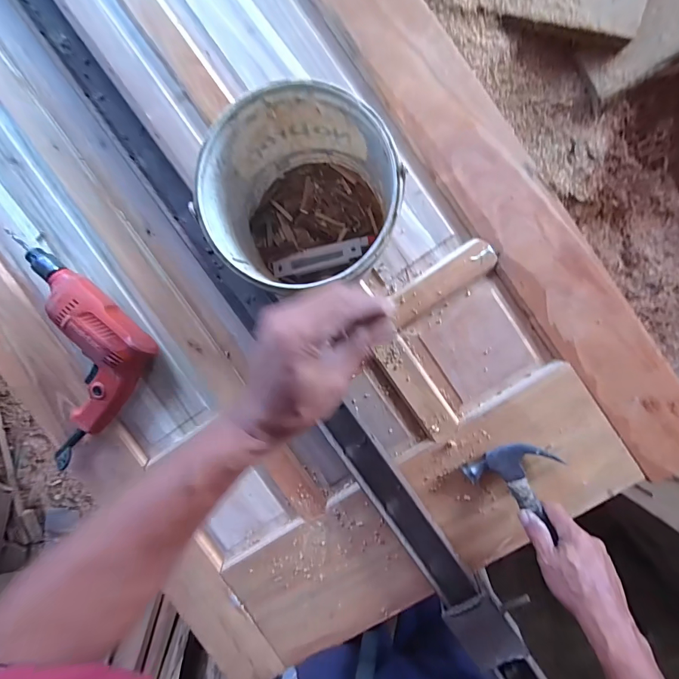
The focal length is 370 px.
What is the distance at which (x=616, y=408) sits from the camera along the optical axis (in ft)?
1.650

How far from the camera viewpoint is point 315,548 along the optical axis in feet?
1.882

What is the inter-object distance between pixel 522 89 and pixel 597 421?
75.8 cm

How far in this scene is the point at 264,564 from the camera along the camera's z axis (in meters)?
0.589

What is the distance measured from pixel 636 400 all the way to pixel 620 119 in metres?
0.770

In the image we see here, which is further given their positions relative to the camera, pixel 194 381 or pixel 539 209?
pixel 194 381

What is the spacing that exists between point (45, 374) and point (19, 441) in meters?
1.281

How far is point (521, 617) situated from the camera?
1.142 m

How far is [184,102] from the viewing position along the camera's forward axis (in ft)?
1.691

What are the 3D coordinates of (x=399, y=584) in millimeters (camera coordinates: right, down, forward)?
(92, 376, 562)

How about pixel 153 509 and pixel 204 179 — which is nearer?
pixel 153 509

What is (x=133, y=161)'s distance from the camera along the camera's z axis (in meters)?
0.506

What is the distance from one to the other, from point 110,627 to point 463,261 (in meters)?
0.505

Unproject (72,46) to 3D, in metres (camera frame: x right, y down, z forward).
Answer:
(-0.373, -0.410, 0.512)

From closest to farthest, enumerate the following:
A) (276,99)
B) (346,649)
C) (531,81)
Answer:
(276,99) → (346,649) → (531,81)

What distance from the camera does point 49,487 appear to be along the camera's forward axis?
1.489 m

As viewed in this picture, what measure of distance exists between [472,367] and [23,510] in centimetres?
199.2

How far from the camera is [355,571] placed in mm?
569

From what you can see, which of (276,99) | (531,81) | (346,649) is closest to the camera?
(276,99)

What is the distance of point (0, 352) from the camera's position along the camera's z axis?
580 mm

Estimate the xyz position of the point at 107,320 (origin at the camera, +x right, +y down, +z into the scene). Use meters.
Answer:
(-0.326, -0.026, 0.515)

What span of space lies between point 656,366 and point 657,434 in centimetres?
9.6

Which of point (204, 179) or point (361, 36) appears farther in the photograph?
point (361, 36)
